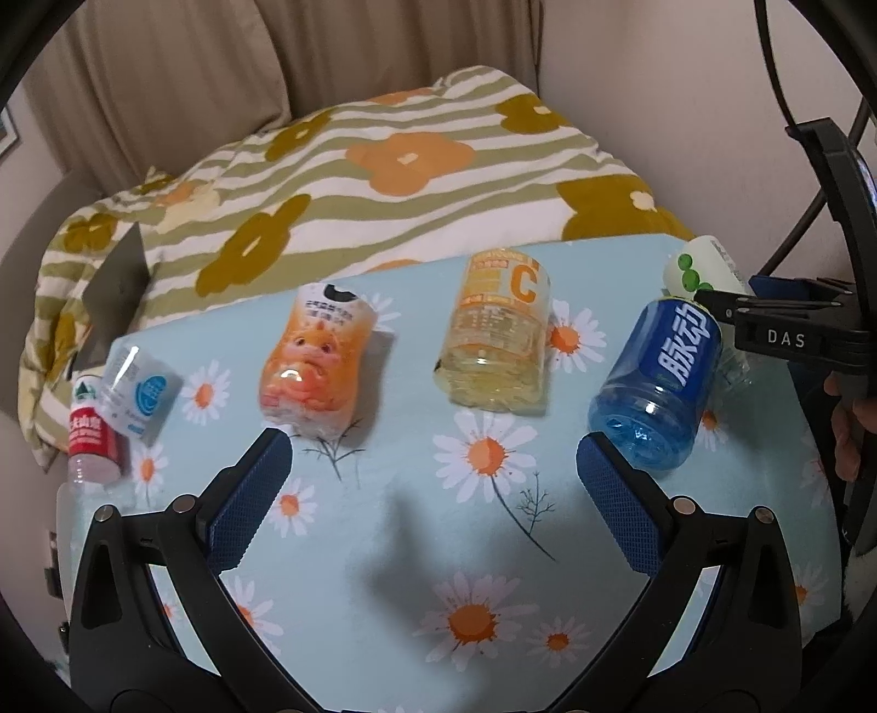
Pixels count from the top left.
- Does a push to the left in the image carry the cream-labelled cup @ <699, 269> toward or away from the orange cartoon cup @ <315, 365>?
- Toward
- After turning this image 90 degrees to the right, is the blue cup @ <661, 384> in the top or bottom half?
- Bottom
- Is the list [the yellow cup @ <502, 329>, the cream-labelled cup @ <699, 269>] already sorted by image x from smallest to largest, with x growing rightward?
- Yes
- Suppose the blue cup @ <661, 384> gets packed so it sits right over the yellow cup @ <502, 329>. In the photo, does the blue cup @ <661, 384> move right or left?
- Left
